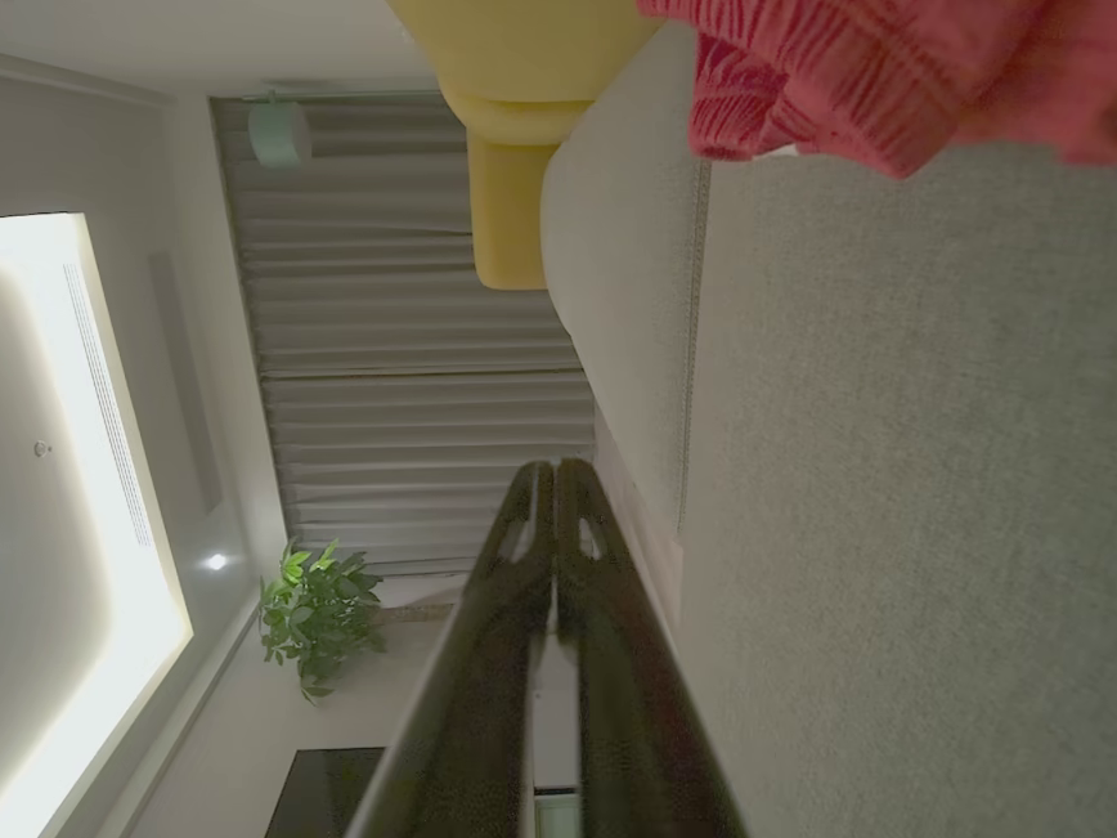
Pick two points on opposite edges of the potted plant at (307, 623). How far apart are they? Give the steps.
Physical size ≈ 62.0 cm
Edges: (262, 627), (376, 618)
Size in the image = √((376 − 262)² + (627 − 618)²) = 114 px
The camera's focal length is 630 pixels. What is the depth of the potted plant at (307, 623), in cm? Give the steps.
Depth = focal length × physical size ÷ size in the image = 630 × 62.0 ÷ 114 = 342.6 cm
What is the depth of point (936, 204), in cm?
16.5
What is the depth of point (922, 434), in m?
0.174
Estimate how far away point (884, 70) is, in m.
0.111
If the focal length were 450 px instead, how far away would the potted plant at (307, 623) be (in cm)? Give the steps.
Depth = focal length × physical size ÷ size in the image = 450 × 62.0 ÷ 114 = 244.7 cm
